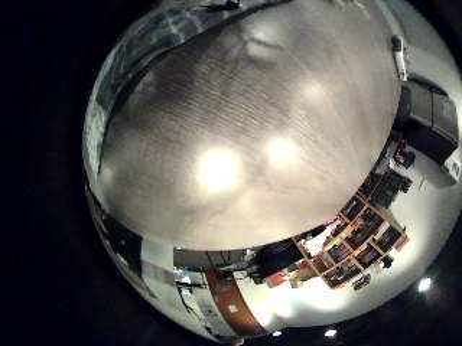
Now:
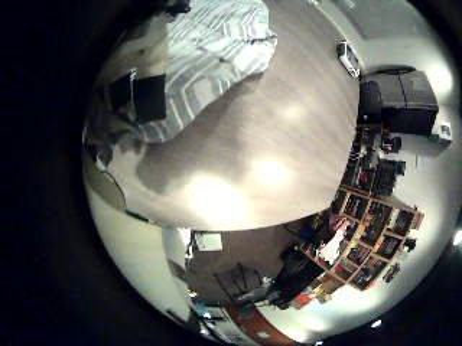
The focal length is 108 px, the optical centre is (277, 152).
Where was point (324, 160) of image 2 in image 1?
[349, 178]
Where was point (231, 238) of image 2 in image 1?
hidden
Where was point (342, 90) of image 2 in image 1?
[391, 91]
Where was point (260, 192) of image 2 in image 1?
[262, 222]
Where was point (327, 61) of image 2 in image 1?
[384, 50]
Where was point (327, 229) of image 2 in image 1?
hidden
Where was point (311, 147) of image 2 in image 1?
[344, 165]
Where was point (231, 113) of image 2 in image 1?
[220, 98]
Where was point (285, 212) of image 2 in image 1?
[286, 233]
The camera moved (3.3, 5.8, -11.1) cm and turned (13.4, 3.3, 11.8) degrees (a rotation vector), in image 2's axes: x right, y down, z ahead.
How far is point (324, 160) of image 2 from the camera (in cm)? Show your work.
Same point in image 1: (349, 178)
Lens distortion: too large to triangulate
Depth ~ 34.9 cm
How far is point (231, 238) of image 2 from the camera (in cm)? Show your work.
Same point in image 1: hidden, so can't triangulate
Depth ~ 98.4 cm
